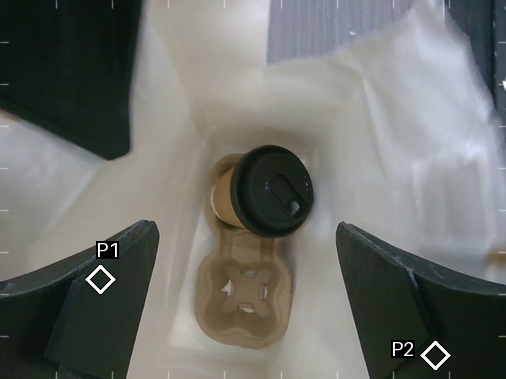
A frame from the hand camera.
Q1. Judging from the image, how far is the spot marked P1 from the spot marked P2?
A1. 92 millimeters

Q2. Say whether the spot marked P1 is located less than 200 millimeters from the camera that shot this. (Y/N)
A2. Y

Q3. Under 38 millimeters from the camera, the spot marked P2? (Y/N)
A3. N

